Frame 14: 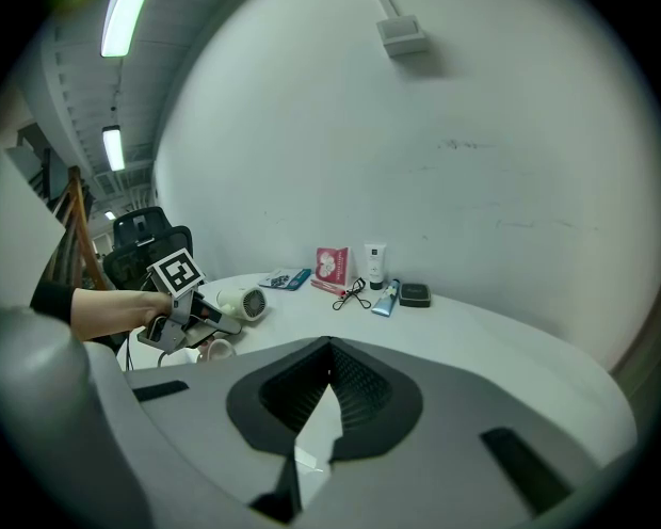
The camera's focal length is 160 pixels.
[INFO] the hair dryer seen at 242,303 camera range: 29.0 centimeters
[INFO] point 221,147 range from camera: 52.6 centimeters
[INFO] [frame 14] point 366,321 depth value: 29.5 centimeters
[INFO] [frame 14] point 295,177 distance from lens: 41.4 centimeters
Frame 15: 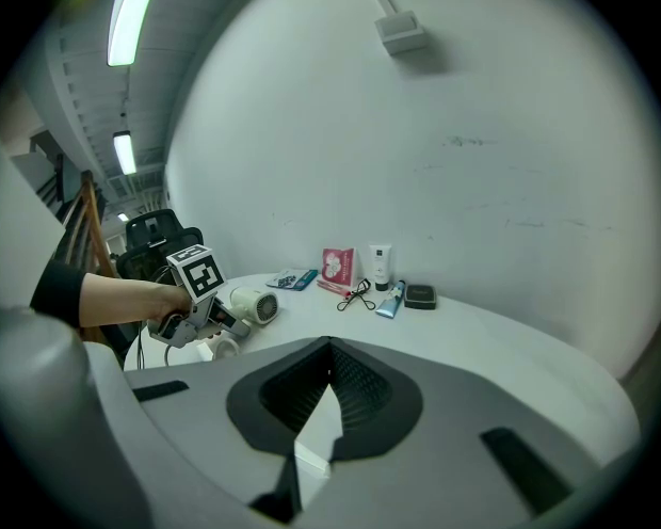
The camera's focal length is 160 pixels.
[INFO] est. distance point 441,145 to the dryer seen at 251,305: 48.2 centimeters
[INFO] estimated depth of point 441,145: 22.0 centimeters
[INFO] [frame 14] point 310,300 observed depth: 38.6 centimeters
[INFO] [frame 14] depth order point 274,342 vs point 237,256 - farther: Point 237,256
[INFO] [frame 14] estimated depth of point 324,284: 43.0 centimeters
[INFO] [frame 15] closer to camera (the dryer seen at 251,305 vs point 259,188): The dryer seen at 251,305
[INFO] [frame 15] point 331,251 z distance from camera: 45.4 centimeters
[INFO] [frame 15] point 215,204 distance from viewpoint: 80.7 centimeters
